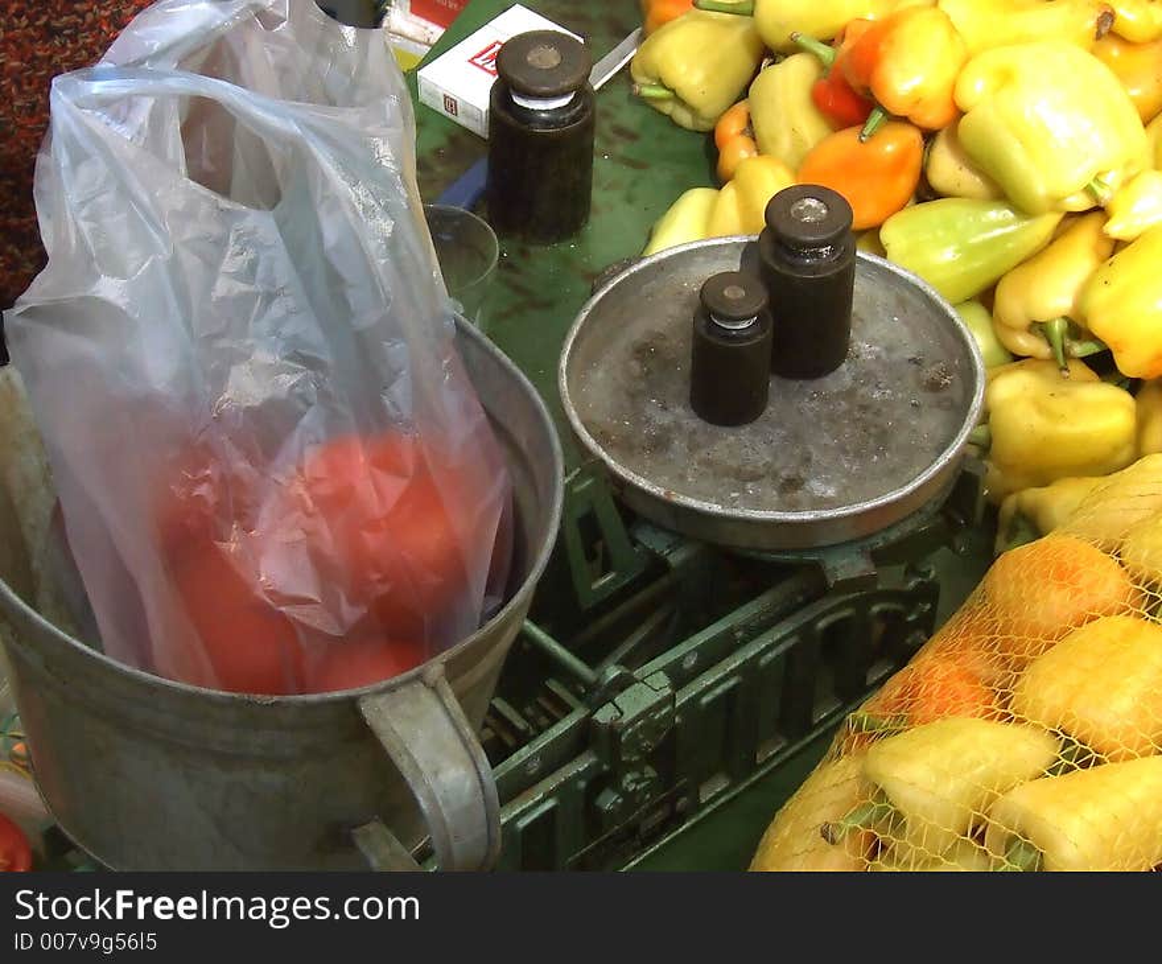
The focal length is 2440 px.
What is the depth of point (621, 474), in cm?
125.1
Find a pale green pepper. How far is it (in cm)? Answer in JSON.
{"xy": [1050, 126], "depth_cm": 138.0}
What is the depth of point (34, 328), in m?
1.017
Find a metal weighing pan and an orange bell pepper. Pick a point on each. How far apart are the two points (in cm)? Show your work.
Metal weighing pan: pixel (804, 424), depth ≈ 130.4 cm
Orange bell pepper: pixel (1053, 593), depth ≈ 118.3 cm
Difference across the image ≈ 13.8 cm
Depth difference = 130.4 − 118.3 = 12.1 cm
Total distance = √(difference across the image² + depth difference²) = √(13.8² + 12.1²) = 18.4 cm
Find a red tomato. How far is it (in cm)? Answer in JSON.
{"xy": [382, 528], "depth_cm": 108.6}
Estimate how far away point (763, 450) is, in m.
1.293
